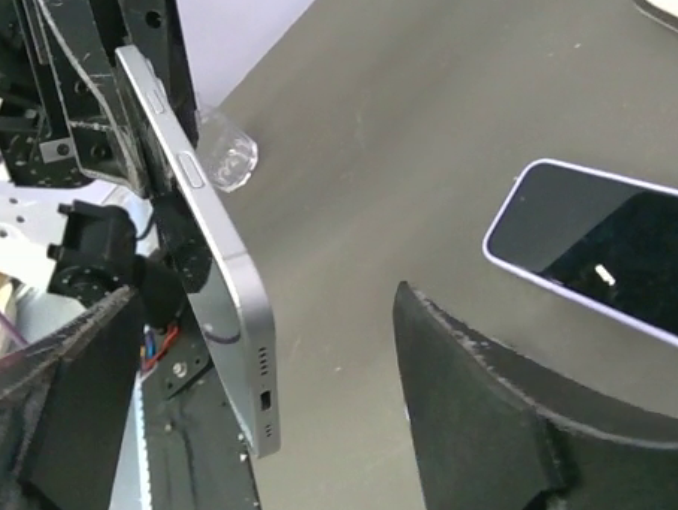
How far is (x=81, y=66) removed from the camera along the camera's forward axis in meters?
0.221

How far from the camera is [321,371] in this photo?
451 mm

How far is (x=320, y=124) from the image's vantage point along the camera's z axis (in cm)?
58.0

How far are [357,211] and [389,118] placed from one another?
0.090m

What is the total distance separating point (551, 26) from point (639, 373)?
0.262 metres

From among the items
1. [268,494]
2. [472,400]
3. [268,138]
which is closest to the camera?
[472,400]

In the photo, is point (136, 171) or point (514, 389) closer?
point (514, 389)

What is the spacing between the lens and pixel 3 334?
0.838m

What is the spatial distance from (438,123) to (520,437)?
1.391ft

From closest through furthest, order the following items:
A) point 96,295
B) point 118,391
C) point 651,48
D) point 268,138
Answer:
point 118,391
point 651,48
point 96,295
point 268,138

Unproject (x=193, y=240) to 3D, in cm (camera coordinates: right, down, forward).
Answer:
(-4.0, -0.4, 15.8)

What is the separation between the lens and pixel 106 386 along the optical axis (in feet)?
0.372

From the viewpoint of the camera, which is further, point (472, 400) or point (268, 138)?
point (268, 138)

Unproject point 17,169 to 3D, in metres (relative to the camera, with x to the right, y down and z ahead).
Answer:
(-0.214, -0.056, 0.367)

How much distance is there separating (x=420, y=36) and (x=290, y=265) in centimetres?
24.1

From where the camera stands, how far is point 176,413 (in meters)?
0.532

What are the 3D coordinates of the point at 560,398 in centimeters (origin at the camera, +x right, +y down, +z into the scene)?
(3.1, 2.0, 8.6)

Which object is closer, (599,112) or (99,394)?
(99,394)

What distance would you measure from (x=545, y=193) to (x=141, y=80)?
27.2 cm

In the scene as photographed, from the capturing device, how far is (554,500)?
6.9 cm

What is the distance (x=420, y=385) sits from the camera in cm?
12.6

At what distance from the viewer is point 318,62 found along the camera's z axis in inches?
24.76

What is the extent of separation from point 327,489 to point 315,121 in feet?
1.132
